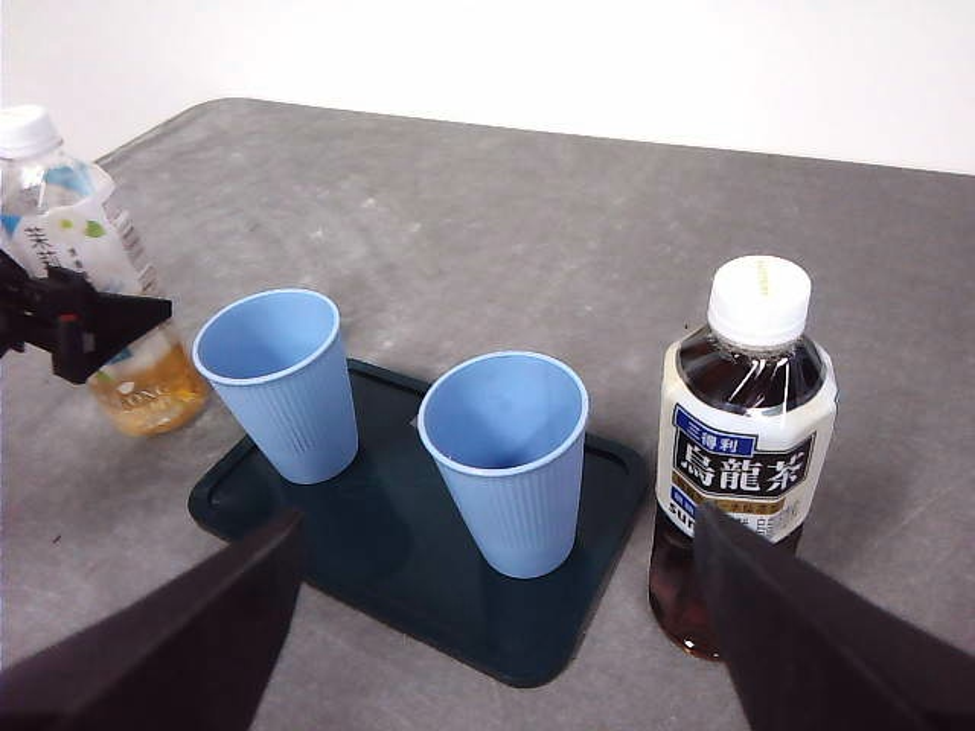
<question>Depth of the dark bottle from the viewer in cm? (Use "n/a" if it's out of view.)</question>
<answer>24.0</answer>
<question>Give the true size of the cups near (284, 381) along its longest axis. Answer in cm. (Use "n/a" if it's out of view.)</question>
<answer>12.1</answer>
